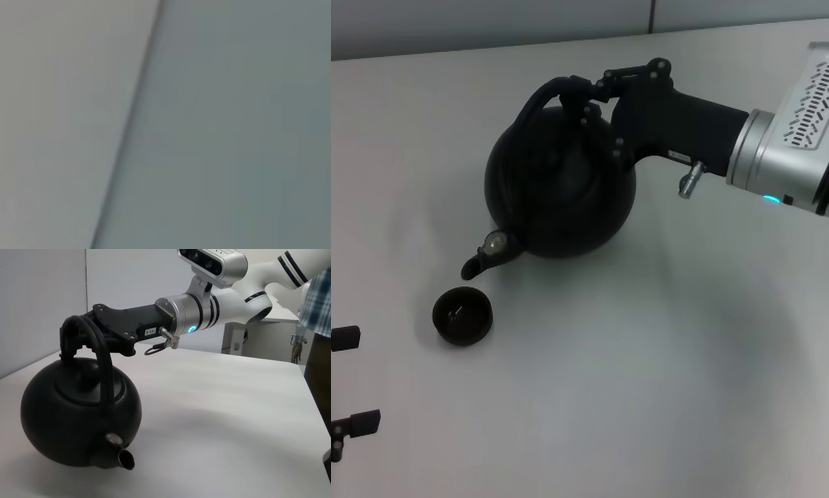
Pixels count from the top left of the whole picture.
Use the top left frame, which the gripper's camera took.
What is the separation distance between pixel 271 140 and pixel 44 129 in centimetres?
25.7

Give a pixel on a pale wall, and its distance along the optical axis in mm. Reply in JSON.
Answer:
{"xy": [304, 144], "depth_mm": 627}

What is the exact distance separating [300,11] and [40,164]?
1.041 feet

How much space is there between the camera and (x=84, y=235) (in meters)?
0.839

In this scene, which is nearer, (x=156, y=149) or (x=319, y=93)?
(x=319, y=93)

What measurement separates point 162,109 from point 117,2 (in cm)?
12.0

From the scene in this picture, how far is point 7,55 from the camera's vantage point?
76.6cm

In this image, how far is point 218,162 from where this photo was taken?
28.07 inches

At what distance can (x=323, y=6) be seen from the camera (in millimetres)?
643

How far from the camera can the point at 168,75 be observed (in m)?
0.804

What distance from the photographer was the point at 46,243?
818 mm

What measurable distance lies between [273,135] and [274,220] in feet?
0.252

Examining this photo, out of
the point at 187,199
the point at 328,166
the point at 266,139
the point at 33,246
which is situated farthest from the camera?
the point at 33,246

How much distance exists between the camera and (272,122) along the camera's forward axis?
0.664 metres

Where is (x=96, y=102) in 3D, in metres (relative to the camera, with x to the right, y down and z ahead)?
(-0.073, -0.023, 0.820)

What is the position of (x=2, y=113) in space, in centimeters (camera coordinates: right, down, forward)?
(-16.2, -1.0, 77.3)

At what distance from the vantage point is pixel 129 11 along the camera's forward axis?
820mm

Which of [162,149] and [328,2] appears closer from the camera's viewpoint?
[328,2]
